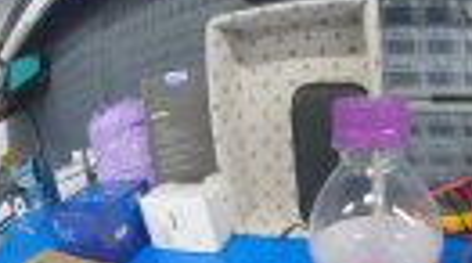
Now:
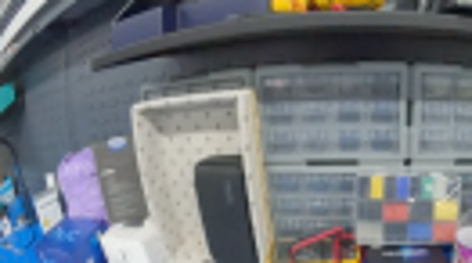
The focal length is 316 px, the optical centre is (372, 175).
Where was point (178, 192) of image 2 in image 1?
[256, 140]
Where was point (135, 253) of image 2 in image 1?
[191, 216]
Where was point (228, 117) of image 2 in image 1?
[338, 39]
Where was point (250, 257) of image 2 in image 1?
hidden
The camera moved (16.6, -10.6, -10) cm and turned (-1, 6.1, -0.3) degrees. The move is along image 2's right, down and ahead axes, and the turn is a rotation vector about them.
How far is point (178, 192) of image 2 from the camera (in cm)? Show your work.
Match in image 1: (256, 140)
Lens distortion: too large to triangulate
Depth by eye ≈ 58.6 cm
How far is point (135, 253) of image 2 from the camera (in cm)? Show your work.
Match in image 1: (191, 216)
Lens distortion: too large to triangulate
Depth by eye ≈ 49.0 cm
